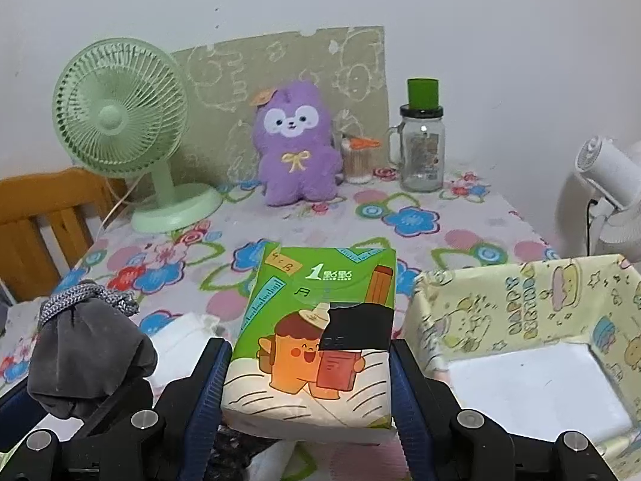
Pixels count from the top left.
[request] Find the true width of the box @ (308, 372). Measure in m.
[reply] It measures about 0.05 metres.
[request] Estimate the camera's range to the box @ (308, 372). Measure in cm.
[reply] 10 centimetres, roughly.
